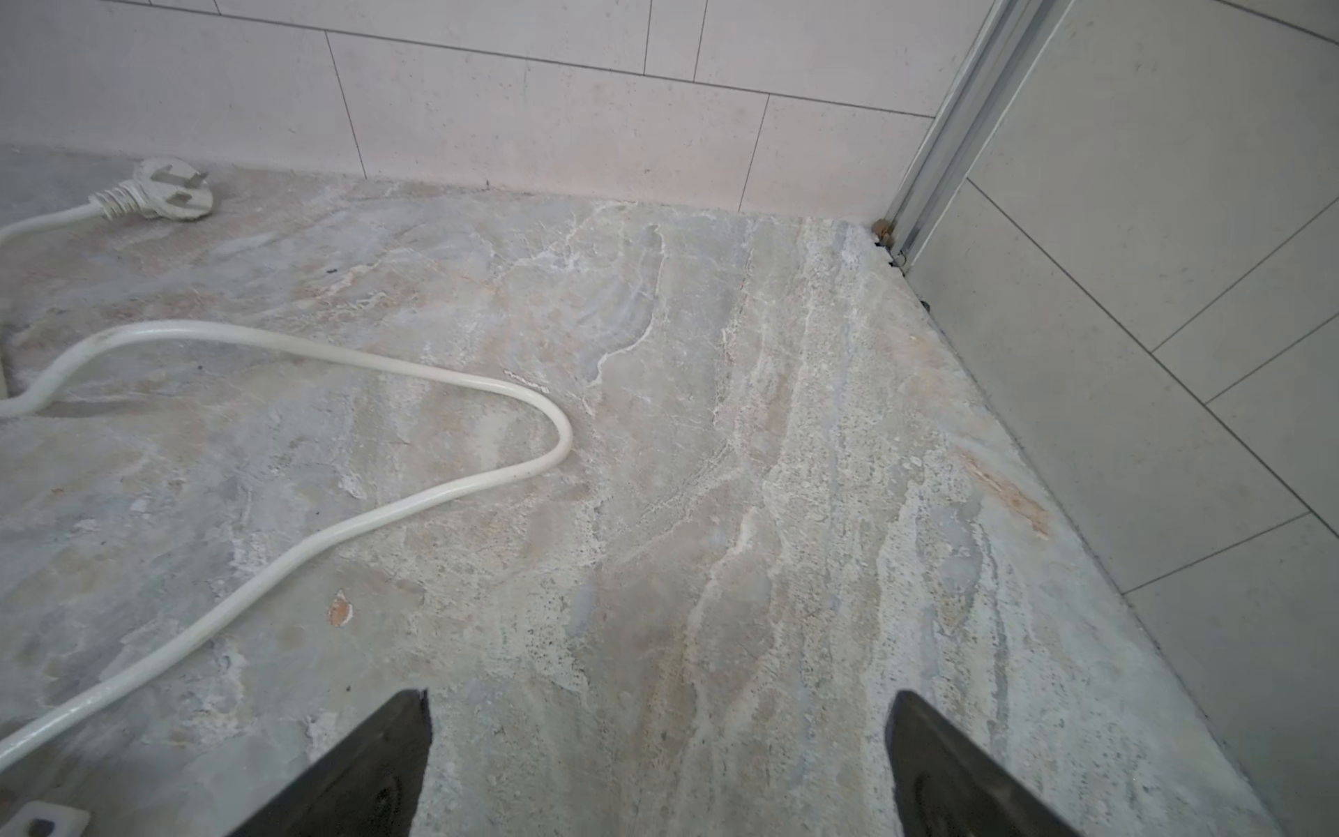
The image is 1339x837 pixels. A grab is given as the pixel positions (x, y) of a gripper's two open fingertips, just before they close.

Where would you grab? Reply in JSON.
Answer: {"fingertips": [[222, 359], [252, 319]]}

